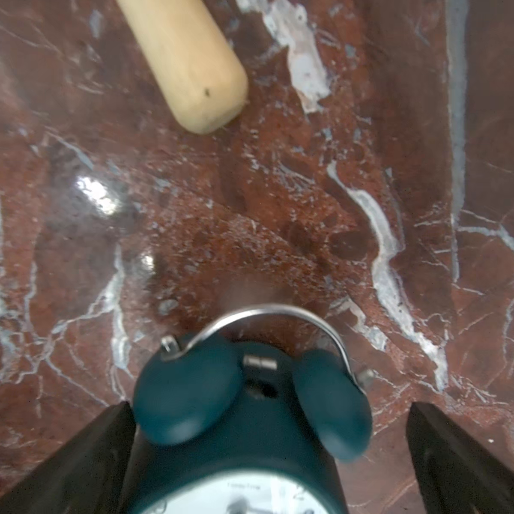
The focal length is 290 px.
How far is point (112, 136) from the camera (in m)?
0.10
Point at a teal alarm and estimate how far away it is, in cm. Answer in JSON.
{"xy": [249, 418], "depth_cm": 9.1}
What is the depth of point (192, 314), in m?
0.12
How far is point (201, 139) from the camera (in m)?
0.10
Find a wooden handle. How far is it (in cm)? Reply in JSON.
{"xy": [195, 65], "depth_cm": 7.1}
